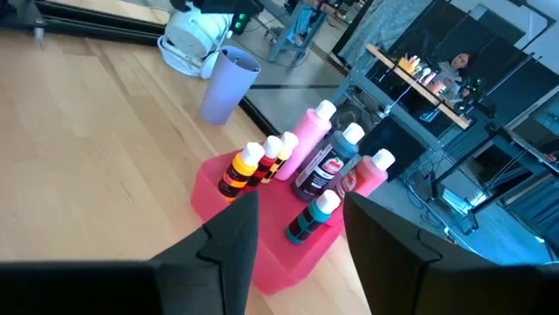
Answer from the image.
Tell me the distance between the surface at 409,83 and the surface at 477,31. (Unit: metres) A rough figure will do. 1.4
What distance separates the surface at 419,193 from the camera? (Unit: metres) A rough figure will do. 2.9
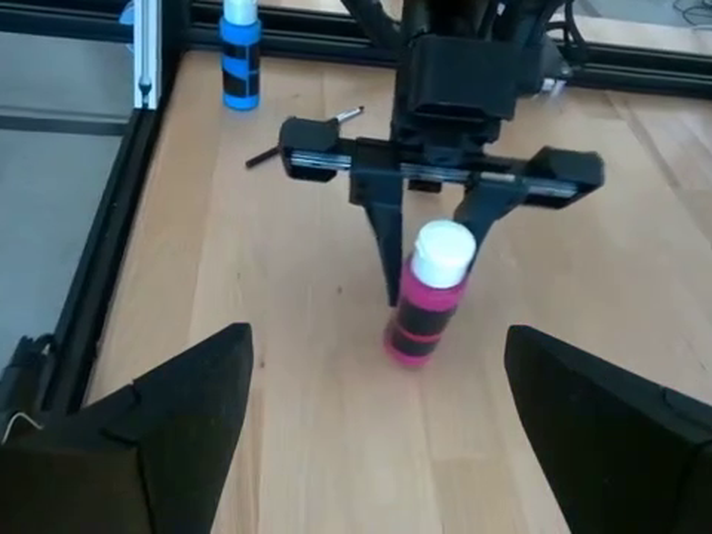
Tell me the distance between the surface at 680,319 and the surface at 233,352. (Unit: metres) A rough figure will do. 0.4
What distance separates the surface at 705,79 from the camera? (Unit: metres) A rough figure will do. 0.6
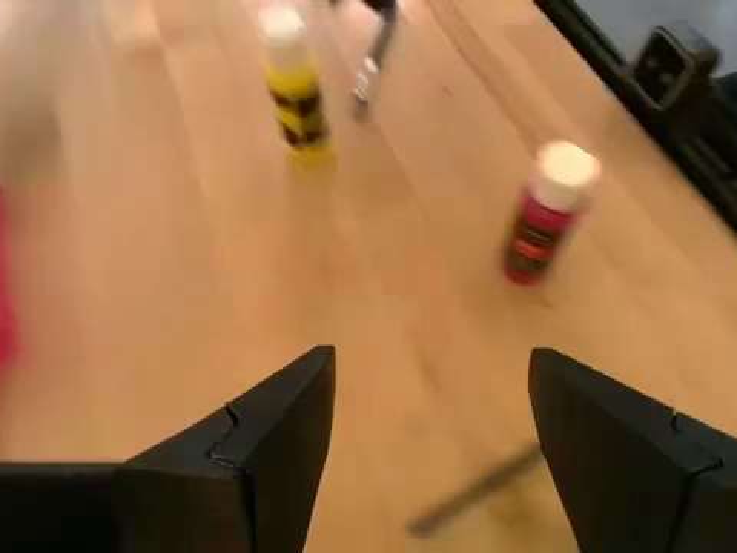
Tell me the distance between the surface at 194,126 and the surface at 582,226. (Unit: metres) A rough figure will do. 0.3
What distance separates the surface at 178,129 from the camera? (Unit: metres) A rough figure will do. 0.4
